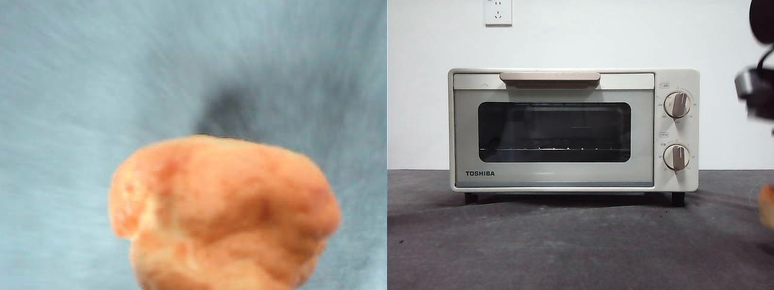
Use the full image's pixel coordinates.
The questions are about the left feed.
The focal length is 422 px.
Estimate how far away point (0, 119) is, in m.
0.152
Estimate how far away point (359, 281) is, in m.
0.150
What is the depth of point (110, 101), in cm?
14.5
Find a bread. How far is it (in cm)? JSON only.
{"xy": [226, 236], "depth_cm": 8.8}
